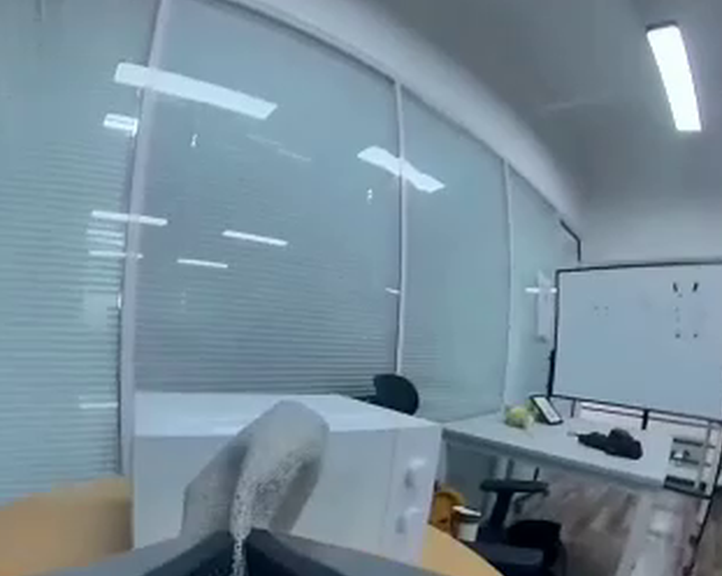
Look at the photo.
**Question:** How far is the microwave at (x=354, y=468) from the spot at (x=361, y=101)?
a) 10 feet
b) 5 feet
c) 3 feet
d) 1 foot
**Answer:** b)

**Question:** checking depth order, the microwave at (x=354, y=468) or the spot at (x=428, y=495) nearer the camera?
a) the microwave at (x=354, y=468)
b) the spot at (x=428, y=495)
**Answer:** a)

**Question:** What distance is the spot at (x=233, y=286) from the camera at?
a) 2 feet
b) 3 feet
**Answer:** b)

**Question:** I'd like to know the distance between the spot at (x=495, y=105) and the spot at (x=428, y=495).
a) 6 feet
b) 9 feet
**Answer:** b)

